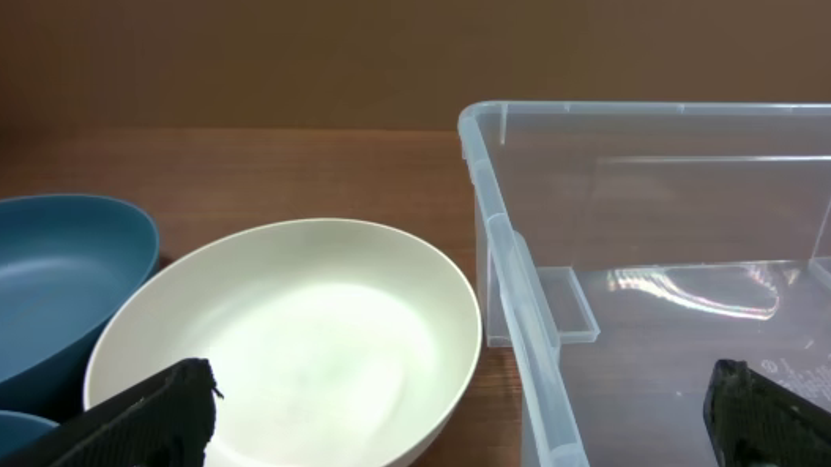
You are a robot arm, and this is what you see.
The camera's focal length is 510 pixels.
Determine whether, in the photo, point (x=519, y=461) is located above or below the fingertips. below
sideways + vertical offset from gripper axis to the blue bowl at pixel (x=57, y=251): 11.9 in left / 4.9 in down
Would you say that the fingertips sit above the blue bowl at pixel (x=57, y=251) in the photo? no
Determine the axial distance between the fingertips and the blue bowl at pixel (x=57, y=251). about 9.9 in
